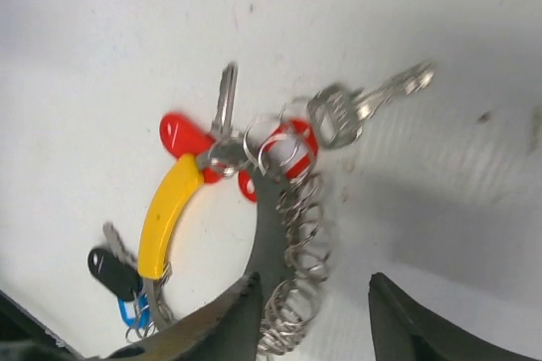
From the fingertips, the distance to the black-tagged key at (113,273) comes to 16.0 cm.
